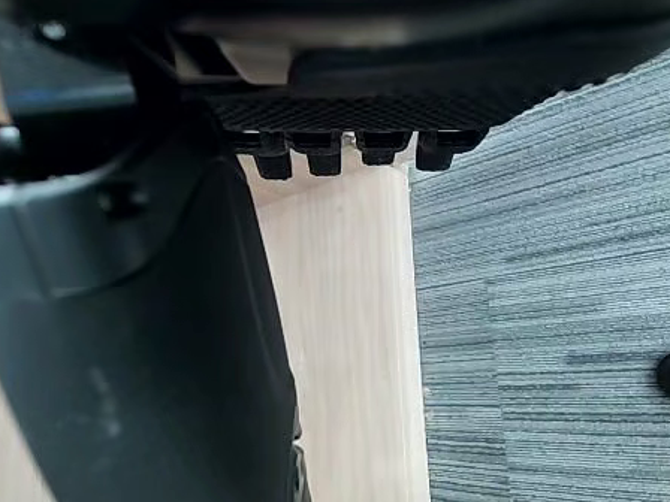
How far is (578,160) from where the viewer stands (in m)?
0.574

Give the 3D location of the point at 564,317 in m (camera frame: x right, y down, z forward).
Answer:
(0.294, 0.084, 0.552)

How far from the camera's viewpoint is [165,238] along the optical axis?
5.2cm

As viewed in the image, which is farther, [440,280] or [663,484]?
[440,280]

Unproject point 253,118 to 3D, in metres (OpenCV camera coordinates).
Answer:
(-0.013, -0.022, 0.076)

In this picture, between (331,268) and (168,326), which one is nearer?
(168,326)

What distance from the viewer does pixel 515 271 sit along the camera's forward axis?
0.600 metres

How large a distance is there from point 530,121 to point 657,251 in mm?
242

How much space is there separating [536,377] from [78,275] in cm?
61.0

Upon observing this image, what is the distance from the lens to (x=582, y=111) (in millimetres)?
583

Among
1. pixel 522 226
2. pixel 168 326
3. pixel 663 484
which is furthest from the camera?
pixel 522 226

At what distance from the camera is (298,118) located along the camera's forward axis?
0.078 metres

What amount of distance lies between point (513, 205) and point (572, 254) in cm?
10.5

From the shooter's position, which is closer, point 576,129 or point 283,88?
point 283,88

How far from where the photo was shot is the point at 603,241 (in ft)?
1.769

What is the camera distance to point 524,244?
59.9 cm

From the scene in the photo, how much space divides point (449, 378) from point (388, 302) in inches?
5.57

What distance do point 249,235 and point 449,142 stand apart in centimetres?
7.6

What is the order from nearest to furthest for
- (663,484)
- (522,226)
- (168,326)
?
(168,326), (663,484), (522,226)

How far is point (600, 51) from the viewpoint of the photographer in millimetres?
53

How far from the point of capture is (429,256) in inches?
27.07

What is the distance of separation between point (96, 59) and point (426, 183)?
0.689m

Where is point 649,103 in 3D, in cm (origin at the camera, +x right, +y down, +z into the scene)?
(38.9, -18.2, 53.5)
